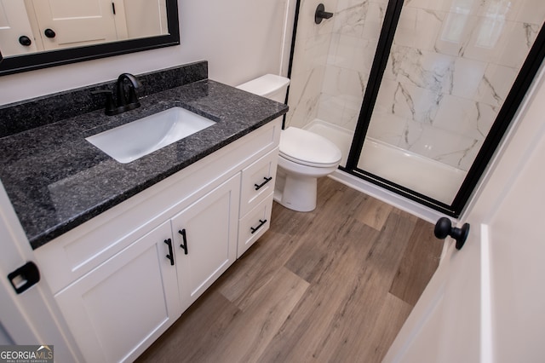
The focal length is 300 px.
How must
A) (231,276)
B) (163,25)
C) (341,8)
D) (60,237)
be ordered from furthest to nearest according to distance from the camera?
(341,8) > (231,276) > (163,25) > (60,237)

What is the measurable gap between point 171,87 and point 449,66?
2.04m

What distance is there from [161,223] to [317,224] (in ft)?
4.12

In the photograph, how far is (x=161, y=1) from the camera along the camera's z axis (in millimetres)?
1259

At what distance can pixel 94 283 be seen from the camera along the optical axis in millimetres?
869

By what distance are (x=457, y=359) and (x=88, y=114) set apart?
1.33m

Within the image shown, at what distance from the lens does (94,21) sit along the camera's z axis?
1.10 m

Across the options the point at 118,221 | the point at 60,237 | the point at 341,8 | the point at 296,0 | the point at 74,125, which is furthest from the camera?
the point at 341,8

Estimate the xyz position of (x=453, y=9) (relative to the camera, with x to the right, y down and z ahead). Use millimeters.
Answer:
(1265, -1200, 2125)

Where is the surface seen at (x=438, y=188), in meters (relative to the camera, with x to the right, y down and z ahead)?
(1.30, 0.06, 2.38)

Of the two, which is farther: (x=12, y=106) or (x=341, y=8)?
(x=341, y=8)

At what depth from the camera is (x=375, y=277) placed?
173 cm

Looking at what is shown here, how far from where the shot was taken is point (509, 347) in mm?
359

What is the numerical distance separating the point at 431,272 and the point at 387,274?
28 centimetres

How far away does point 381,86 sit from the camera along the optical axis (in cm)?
256

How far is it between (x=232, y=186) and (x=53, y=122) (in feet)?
2.27

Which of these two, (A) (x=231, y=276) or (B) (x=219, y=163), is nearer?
(B) (x=219, y=163)

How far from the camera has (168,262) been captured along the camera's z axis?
3.65ft

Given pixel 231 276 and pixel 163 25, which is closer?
pixel 163 25

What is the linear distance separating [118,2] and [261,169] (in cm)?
87

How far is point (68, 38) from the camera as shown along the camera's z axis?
3.45ft

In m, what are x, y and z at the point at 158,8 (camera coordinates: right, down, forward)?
(-0.47, -0.72, 1.26)

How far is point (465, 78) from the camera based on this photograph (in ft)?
7.39
